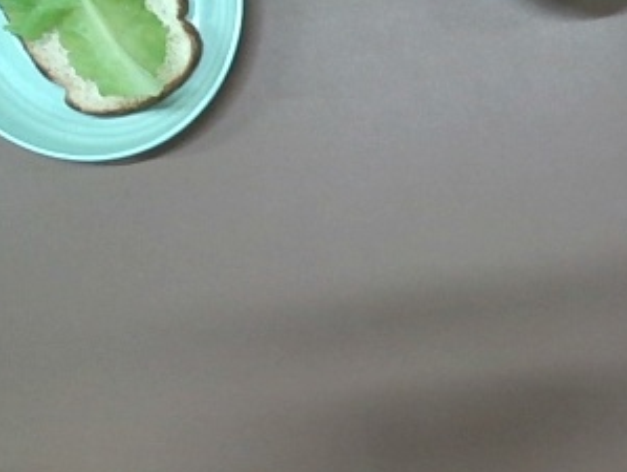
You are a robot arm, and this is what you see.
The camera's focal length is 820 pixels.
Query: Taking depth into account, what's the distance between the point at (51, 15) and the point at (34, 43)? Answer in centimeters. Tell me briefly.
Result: About 2.3 centimeters, straight-line.
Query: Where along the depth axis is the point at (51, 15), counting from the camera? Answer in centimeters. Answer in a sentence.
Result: It's roughly 52.0 centimeters from the lens.
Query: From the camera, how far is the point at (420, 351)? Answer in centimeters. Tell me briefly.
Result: Estimated at 53.2 centimeters.
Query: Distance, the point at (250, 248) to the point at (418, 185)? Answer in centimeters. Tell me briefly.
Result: Straight line: 11.7 centimeters.
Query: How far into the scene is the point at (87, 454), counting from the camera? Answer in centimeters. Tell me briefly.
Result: 58.7 centimeters from the camera.
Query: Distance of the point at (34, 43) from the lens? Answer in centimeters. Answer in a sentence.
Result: Its depth is about 53.4 centimeters.
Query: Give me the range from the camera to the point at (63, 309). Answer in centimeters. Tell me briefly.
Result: Close to 57.6 centimeters.
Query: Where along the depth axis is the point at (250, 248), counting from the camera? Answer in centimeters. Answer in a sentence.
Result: Its depth is about 54.5 centimeters.
